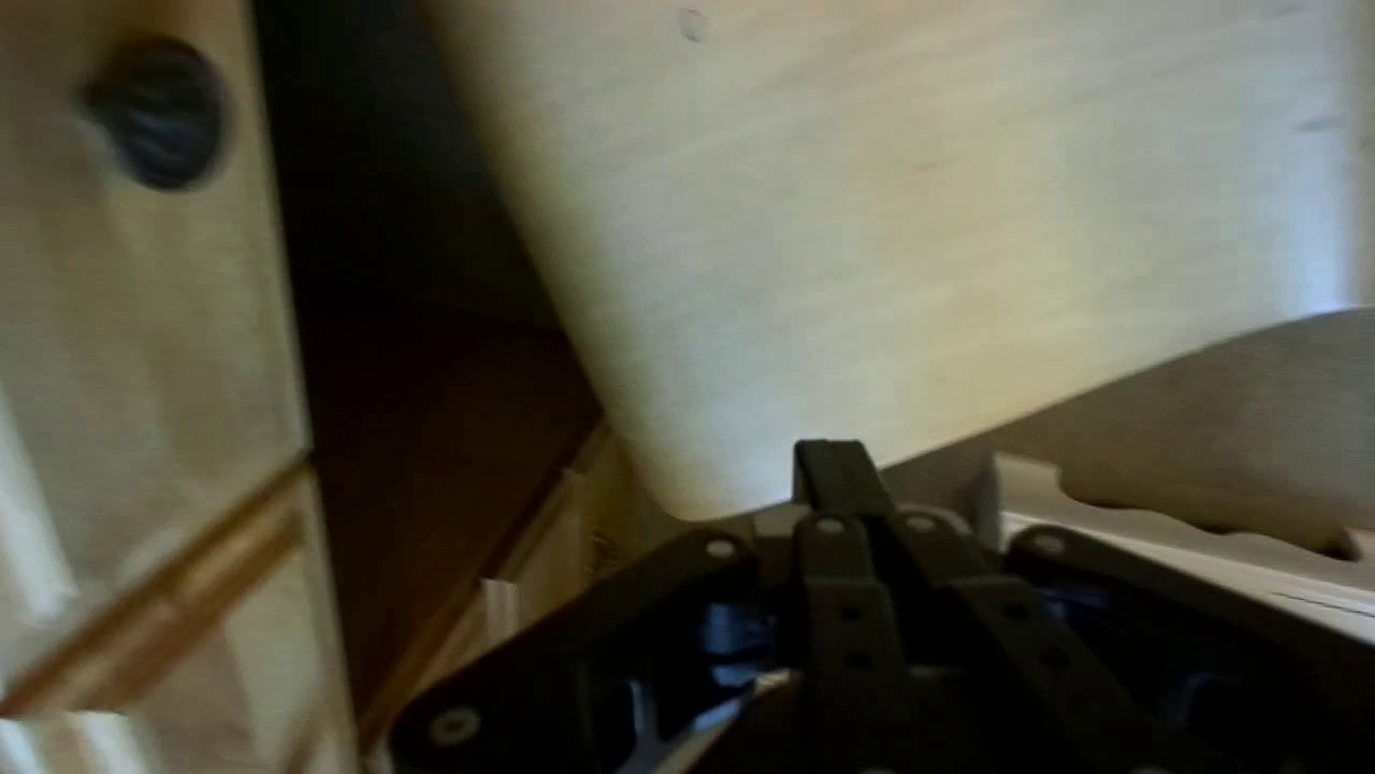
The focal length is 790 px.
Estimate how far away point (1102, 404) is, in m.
0.84
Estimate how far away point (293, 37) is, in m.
0.84
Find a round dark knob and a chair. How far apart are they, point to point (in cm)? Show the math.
Round dark knob: at (168, 114), depth ≈ 16.1 cm
Chair: at (858, 216), depth ≈ 39.8 cm
Difference across the image ≈ 19.4 cm
Depth difference = 39.8 − 16.1 = 23.7 cm
Total distance = √(difference across the image² + depth difference²) = √(19.4² + 23.7²) = 30.6 cm
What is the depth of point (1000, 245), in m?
0.39
